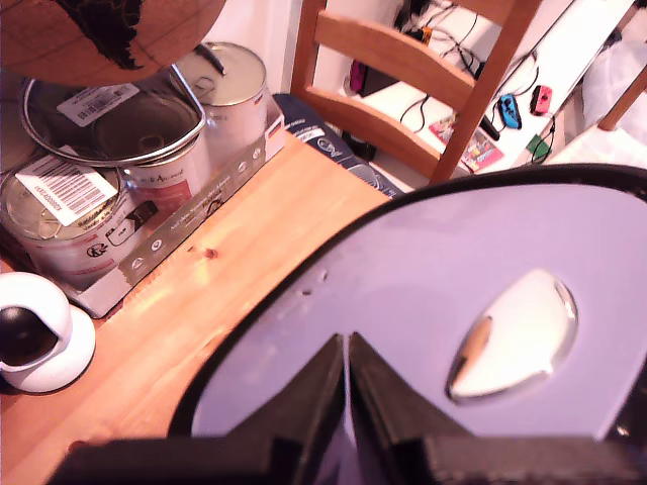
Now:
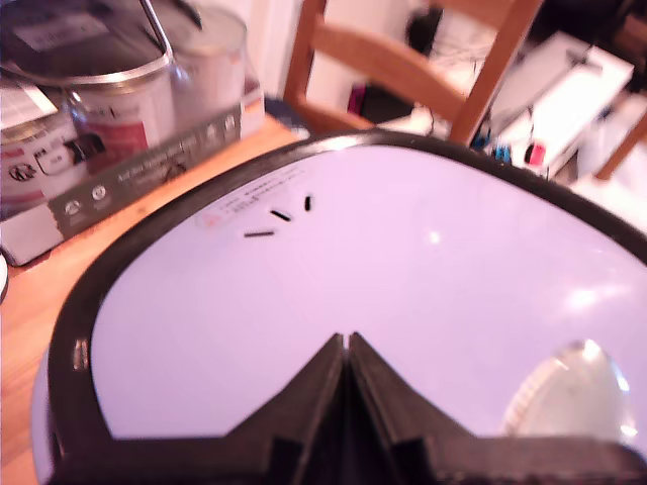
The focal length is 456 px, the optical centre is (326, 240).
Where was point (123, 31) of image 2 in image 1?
[154, 91]
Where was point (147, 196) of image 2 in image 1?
[193, 233]
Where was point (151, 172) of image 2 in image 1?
[195, 214]
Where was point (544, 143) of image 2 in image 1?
[549, 91]
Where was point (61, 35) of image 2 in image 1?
[99, 105]
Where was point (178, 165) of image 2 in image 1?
[216, 201]
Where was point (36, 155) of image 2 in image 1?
[107, 234]
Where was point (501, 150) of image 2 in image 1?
[507, 102]
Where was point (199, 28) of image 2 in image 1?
[222, 75]
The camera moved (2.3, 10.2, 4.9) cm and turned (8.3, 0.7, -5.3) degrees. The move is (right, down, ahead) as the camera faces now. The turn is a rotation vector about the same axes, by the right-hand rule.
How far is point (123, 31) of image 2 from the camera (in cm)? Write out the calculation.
Match in image 1: (154, 91)
Lens distortion: small
With the camera's turn undone = (154, 91) rotated by (-8.3, -0.7, 5.3) degrees = (165, 146)
Shift in y = 146 − 31 = 115 px
Pixels from centre = 146 − 240 = -94 px
Depth = (focal length × move down − pixels from centre × move ahead) / shift = (456 × 10.2 − (-94) × 4.9) / 115 = (4651.2 − (-460.6)) / 115 = 5111.8 / 115 = 44.5 cm
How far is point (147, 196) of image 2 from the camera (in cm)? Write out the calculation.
Match in image 1: (193, 233)
Lens distortion: small
With the camera's turn undone = (193, 233) rotated by (-8.3, -0.7, 5.3) degrees = (184, 287)
Shift in y = 287 − 196 = 91 px
Pixels from centre = 287 − 240 = 47 px
Depth = (focal length × move down − pixels from centre × move ahead) / shift = (456 × 10.2 − 47 × 4.9) / 91 = (4651.2 − 230.3) / 91 = 4420.9 / 91 = 48.6 cm
